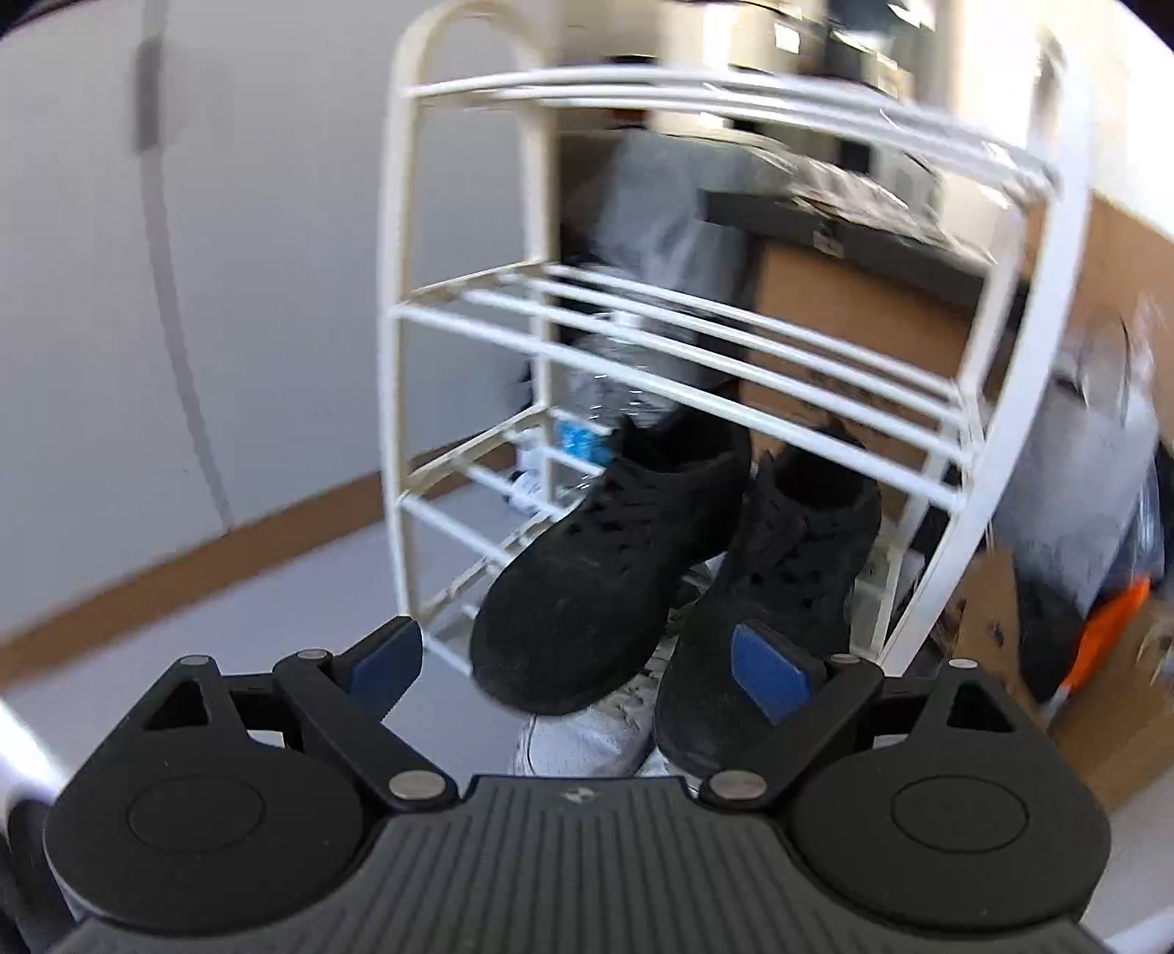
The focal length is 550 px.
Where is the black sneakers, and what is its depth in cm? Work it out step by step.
Position in the image: (676, 557)
Endpoints: (557, 522), (674, 602)
Apparent size = √((674 - 557)² + (602 - 522)²) = 142 px
Actual size ≈ 8.5 cm
Distance from the camera = focal length × actual size / apparent size = 550 × 8.5 / 142 = 32.9 cm
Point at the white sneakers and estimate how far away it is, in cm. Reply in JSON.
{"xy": [587, 734], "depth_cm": 39.8}
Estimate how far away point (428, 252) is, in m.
0.575
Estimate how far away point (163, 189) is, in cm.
33.1
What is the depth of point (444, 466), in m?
0.499
